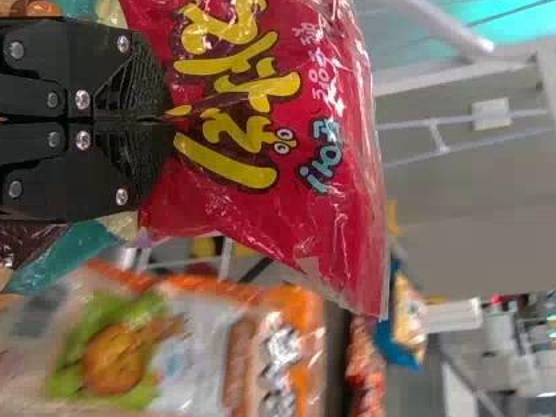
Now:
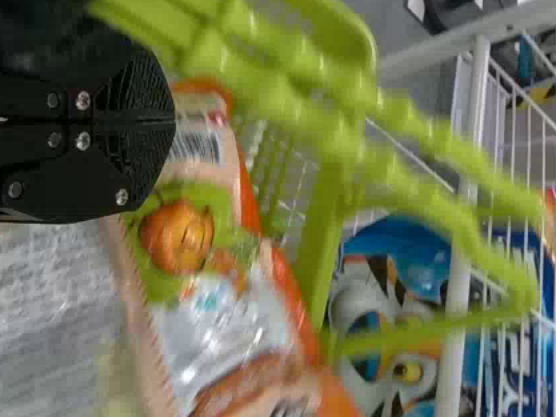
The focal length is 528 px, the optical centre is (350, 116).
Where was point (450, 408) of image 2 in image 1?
out of view
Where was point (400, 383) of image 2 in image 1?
out of view
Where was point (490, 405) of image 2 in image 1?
out of view
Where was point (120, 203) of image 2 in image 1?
on the gripper
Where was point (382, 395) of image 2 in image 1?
out of view
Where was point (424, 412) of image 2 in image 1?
out of view
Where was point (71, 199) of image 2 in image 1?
on the gripper
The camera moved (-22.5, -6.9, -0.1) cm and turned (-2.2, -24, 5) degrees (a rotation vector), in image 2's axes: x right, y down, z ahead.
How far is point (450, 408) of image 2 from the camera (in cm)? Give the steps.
Same point in image 1: out of view, so can't triangulate
Depth ≈ 25.6 cm
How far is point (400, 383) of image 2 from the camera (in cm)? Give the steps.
Same point in image 1: out of view, so can't triangulate
Depth ≈ 41.8 cm
